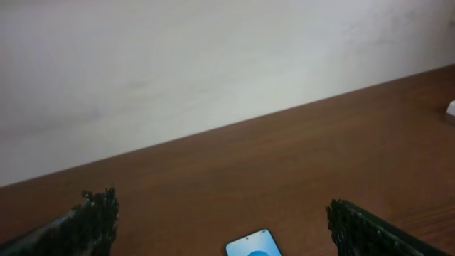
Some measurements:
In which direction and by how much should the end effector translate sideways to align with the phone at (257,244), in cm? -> 4.4 to the right
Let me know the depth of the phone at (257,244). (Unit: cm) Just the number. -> 34.6
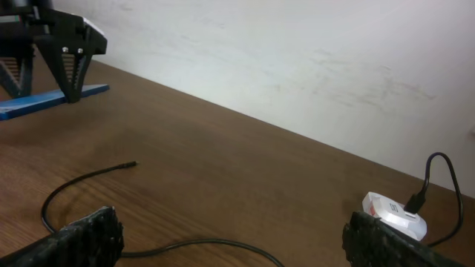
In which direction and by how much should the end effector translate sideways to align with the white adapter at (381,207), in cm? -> 20.3 to the right
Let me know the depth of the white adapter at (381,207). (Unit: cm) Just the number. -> 33.3
